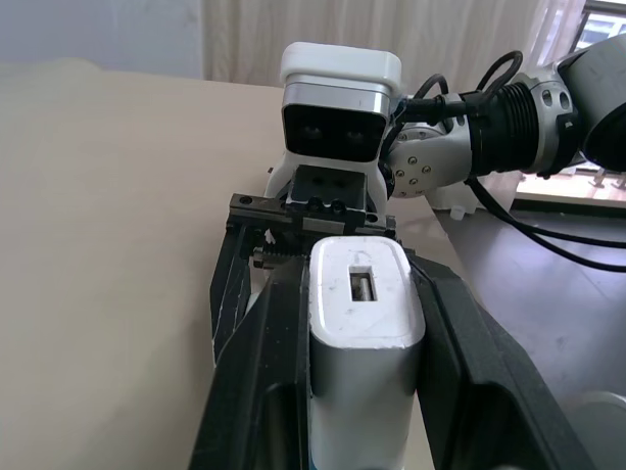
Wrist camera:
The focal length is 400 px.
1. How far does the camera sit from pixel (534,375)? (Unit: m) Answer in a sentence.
Along the camera's viewing axis, pixel (534,375) is 0.062 m out.
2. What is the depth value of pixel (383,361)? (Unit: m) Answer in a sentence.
In camera coordinates, pixel (383,361) has a depth of 0.073 m.
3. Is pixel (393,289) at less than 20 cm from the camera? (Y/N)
Y
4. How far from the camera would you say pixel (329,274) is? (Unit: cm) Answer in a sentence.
Pixel (329,274) appears at a camera distance of 8.8 cm.
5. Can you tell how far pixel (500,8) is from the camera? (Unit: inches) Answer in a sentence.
The camera is separated from pixel (500,8) by 52.6 in.
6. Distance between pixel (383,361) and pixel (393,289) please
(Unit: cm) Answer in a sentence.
Pixel (393,289) lies at a distance from pixel (383,361) of about 1.6 cm.
